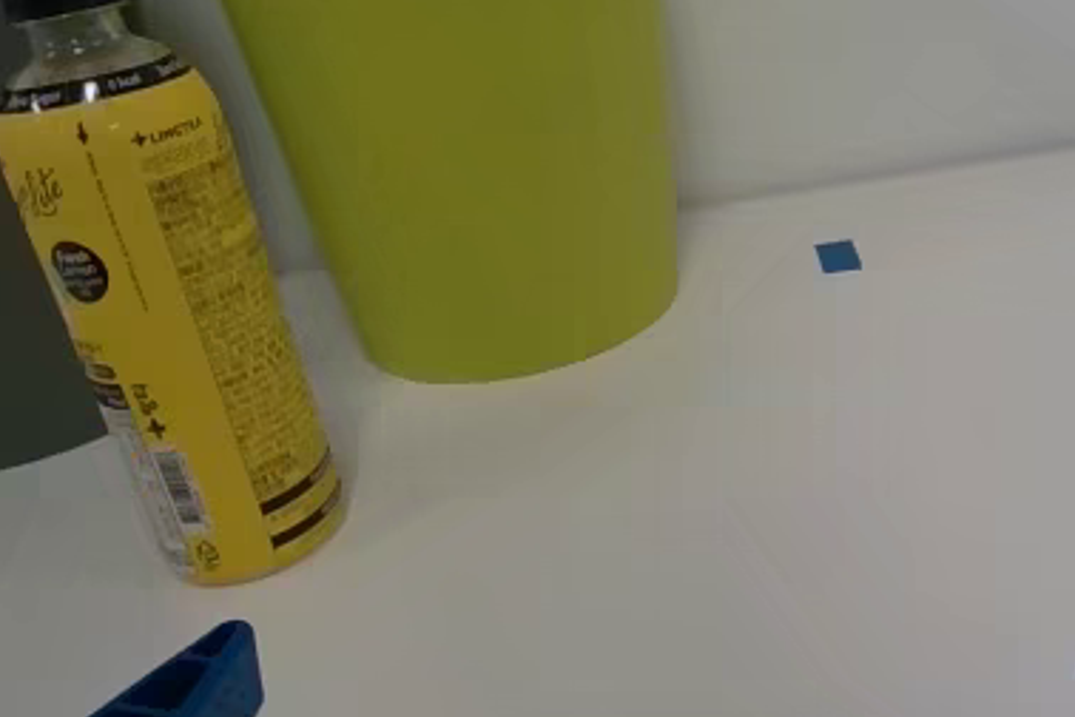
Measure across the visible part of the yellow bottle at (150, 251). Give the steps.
Actual span ≈ 6.3 cm
Opposite edges: (52, 291), (255, 210)
Span in the image = √((255 − 52)² + (291 − 210)²) = 219 px
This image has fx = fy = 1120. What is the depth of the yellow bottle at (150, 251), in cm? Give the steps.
Depth = focal length × actual span / span in the image = 1120 × 6.3 / 219 = 32.2 cm
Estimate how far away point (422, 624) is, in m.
0.339
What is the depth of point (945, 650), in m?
0.297
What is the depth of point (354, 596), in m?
0.357
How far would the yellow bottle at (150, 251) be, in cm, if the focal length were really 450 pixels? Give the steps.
Depth = focal length × actual span / span in the image = 450 × 6.3 / 219 = 12.9 cm
